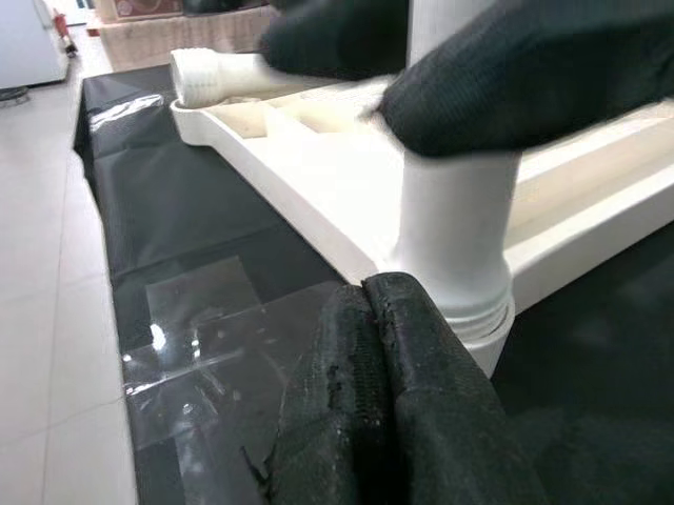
**Question:** checking depth order, the socket near <463, 305> or the spot at <389, 336> nearer the camera?
A. the spot at <389, 336>
B. the socket near <463, 305>
**Answer:** A.

